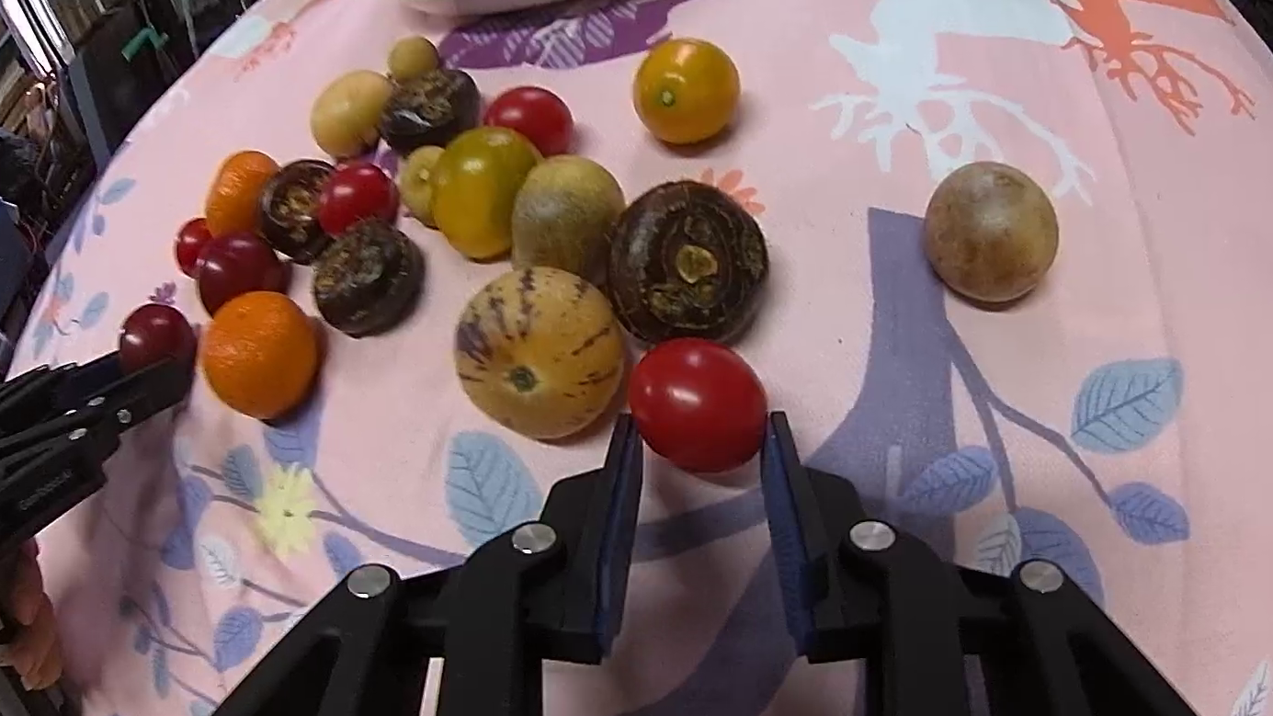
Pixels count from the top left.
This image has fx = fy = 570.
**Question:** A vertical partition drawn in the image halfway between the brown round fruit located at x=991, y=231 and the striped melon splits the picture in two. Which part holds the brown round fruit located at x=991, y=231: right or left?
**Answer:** right

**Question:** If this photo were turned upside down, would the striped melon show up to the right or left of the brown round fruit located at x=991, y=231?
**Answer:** right

